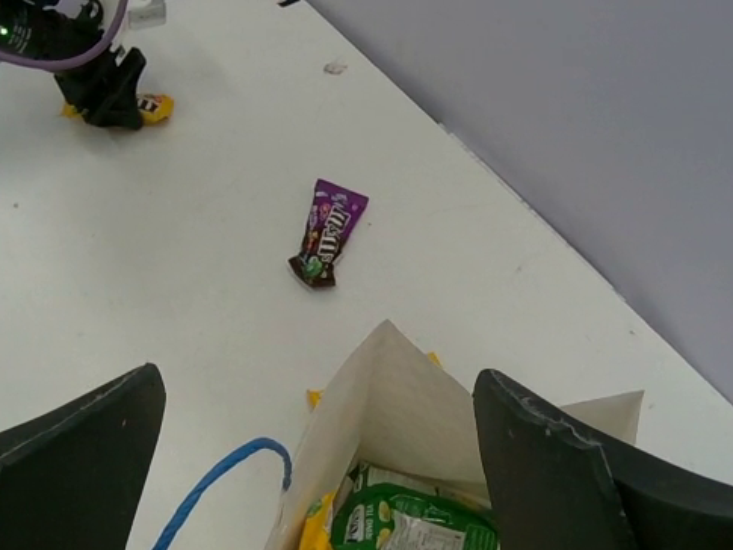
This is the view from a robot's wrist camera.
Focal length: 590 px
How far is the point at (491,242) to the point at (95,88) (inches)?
18.9 inches
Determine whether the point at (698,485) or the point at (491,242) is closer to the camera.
the point at (698,485)
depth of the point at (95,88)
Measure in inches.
26.2 inches
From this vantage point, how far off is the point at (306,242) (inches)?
25.7 inches
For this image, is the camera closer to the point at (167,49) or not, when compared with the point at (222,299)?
no
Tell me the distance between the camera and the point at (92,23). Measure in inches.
24.6 inches
